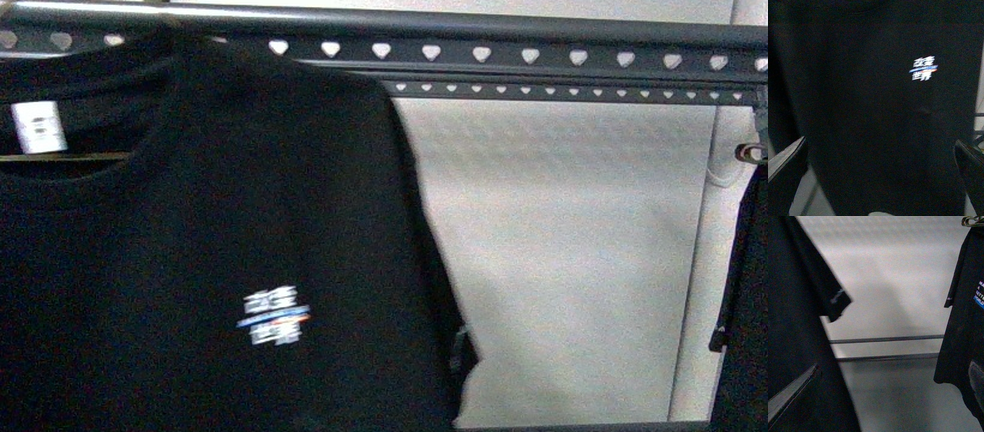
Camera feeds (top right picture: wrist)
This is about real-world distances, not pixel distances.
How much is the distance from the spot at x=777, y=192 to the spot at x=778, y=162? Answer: 12 mm.
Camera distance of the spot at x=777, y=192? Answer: 69 mm.
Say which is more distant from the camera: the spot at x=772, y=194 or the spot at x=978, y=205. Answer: The spot at x=978, y=205.
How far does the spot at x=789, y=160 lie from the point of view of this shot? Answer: 76 mm.
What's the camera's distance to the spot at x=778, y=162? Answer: 74 mm.
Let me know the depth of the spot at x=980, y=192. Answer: 84 mm.
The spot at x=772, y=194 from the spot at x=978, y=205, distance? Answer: 91 mm.
